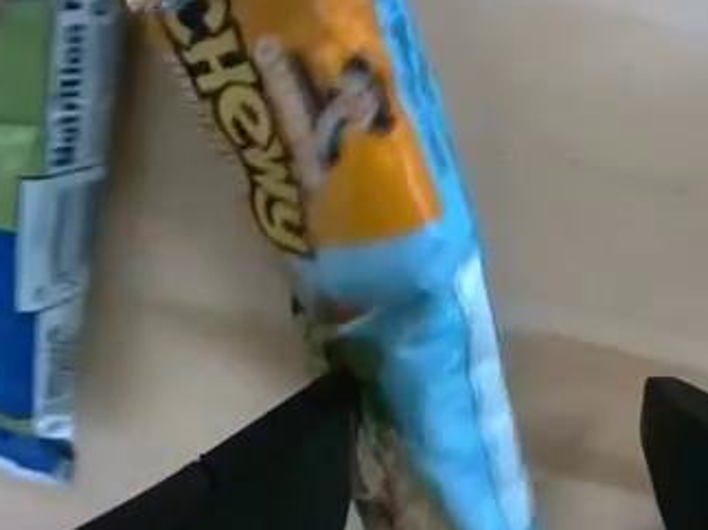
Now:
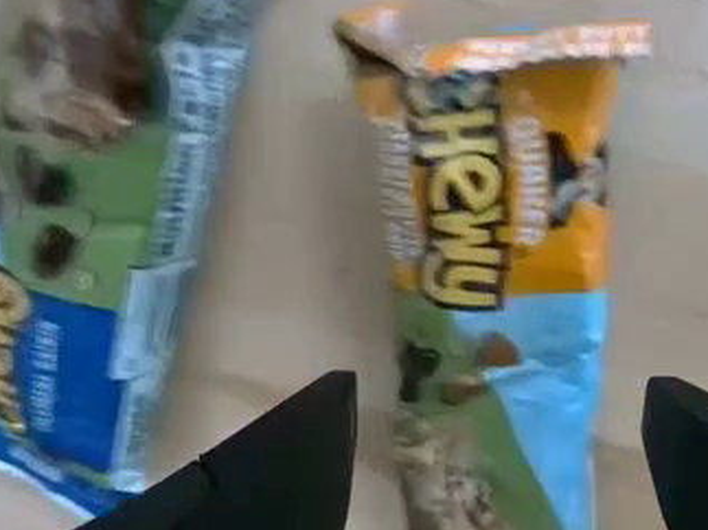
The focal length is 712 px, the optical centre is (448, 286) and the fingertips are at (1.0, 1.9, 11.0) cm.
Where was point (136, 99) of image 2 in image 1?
out of view
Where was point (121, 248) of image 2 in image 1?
[8, 155]
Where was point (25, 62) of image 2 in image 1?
out of view
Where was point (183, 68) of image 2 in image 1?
out of view
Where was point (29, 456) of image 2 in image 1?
out of view
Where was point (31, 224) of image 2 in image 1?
out of view
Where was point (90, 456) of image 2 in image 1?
[8, 402]
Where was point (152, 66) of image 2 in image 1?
out of view
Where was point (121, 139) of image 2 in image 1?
out of view
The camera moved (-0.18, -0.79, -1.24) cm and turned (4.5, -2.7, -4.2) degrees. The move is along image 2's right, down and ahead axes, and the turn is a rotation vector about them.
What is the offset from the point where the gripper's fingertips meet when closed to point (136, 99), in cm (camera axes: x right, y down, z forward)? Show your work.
Match in image 1: out of view, so can't triangulate
Estimated depth ≈ 9.5 cm
Right of the camera = (x − centre x) × depth / focal length = (136 − 448) × 9.5 / 712 = -4.2 cm
Down from the camera = (y − centre y) × depth / focal length = (99 − 286) × 9.5 / 712 = -2.5 cm
From the fingertips = (right, down, depth) − fingertips = (-4.2, -2.5, 9.5) − (1.0, 1.9, 11.0) = (-5.2, -4.4, -1.5) cm
Between the fingers? no
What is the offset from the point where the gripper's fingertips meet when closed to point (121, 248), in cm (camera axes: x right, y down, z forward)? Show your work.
Match in image 1: (8, 155)
Lens distortion: small
Corrected for the turn = (8, 155) rotated by (-4.5, 2.7, 4.2) degrees = (66, 186)
Shift in y = 186 − 248 = -62 px
Pixels from centre = 186 − 286 = -100 px
Depth = (focal length × move down − pixels from centre × move ahead) / shift = (712 × (-0.79) − (-100) × (-1.24)) / (-62) = (-562.48 − 124) / (-62) = -686.48 / (-62) = 11.1 cm
Right of the camera = (x − centre x) × depth / focal length = (121 − 448) × 11.1 / 712 = -5.1 cm
Down from the camera = (y − centre y) × depth / focal length = (248 − 286) × 11.1 / 712 = -0.6 cm
From the fingertips = (right, down, depth) − fingertips = (-5.1, -0.6, 11.1) − (1.0, 1.9, 11.0) = (-6.1, -2.5, 0.1) cm
Between the fingers? no
